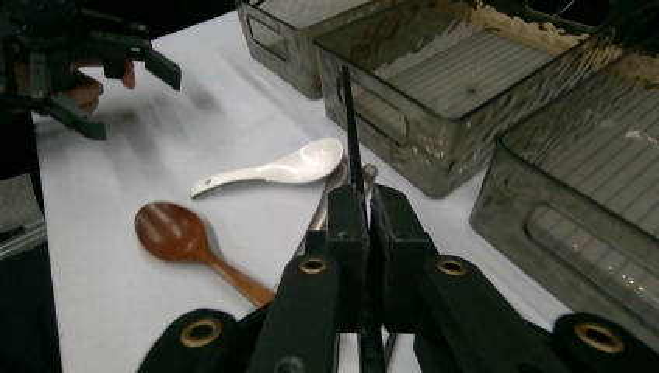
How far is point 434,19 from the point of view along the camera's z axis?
1.161 feet

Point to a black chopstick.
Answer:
[352, 125]

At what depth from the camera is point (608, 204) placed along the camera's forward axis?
0.232 m

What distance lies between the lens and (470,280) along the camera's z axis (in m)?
0.065

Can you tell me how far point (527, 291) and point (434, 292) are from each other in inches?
6.93

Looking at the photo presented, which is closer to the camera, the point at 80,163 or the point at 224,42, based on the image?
the point at 80,163

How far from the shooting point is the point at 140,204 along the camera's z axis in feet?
0.951

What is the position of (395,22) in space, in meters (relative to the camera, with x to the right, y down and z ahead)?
(0.064, -0.159, 0.326)

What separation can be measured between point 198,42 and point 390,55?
0.989 ft

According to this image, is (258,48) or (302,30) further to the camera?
(258,48)

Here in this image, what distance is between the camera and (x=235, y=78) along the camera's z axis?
0.410m

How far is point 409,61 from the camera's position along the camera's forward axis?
0.369 meters

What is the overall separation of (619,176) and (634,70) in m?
0.127

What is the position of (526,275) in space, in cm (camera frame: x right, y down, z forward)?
(12.2, 5.5, 20.8)

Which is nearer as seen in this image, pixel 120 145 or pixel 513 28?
pixel 120 145

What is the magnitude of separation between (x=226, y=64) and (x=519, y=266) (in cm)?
39.8

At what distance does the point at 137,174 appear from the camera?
31.6 centimetres

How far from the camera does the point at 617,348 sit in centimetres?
5.2
